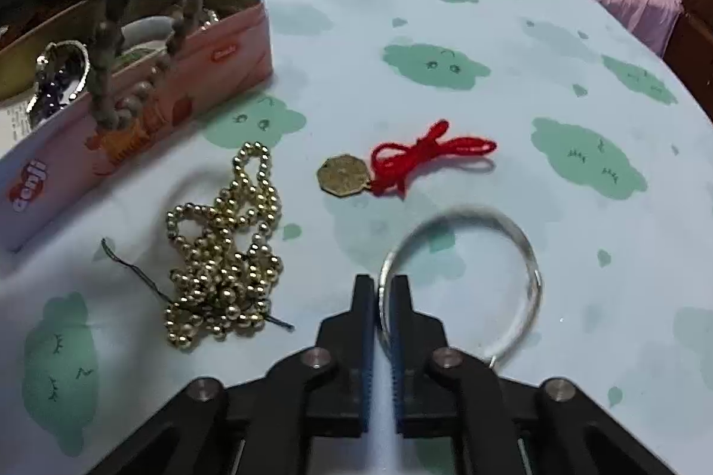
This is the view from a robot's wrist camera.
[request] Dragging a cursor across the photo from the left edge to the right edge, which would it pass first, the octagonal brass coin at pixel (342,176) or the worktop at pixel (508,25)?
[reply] The octagonal brass coin.
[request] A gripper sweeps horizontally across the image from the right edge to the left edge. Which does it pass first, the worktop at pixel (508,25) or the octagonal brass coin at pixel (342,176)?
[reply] The worktop.
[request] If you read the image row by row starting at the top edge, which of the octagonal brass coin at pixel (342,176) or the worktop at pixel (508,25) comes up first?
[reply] The worktop.
